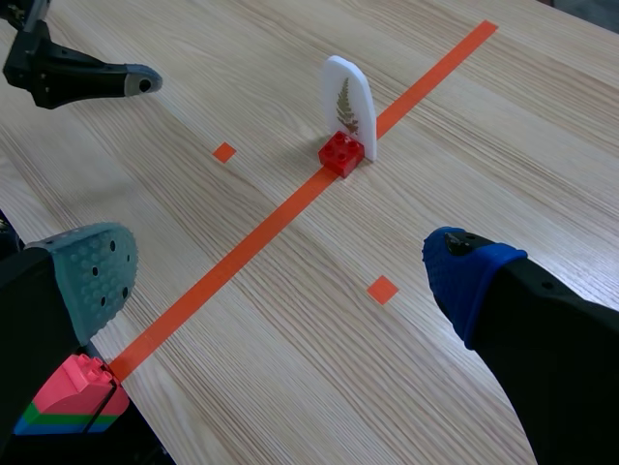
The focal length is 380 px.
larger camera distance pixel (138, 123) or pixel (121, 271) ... pixel (138, 123)
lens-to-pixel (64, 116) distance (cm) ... 45
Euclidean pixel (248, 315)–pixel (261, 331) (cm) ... 2
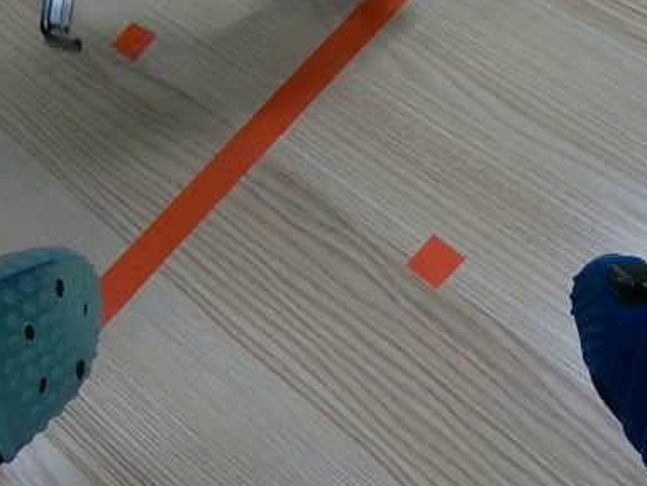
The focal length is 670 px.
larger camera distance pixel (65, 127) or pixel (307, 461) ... pixel (65, 127)
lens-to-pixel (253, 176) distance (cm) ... 35
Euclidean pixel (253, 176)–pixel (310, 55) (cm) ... 8
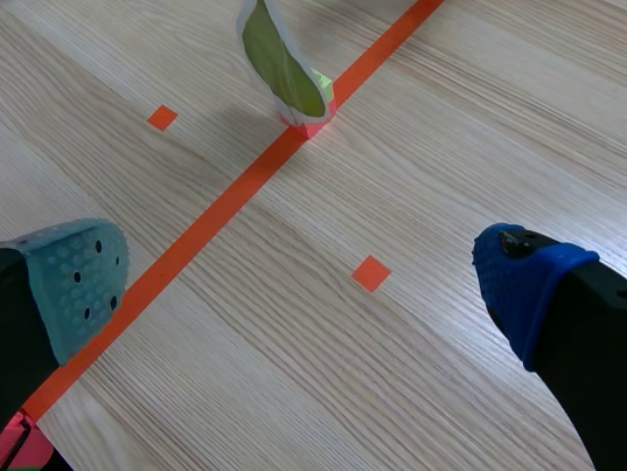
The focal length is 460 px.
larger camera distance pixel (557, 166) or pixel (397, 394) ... pixel (557, 166)
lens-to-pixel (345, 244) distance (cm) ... 32
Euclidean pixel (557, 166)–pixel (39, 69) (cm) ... 45
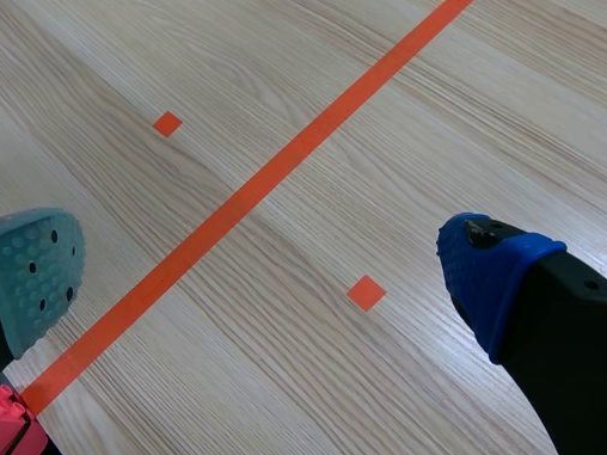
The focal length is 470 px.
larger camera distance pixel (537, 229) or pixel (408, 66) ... pixel (408, 66)
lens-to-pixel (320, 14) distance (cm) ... 44
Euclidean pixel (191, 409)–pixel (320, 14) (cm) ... 36
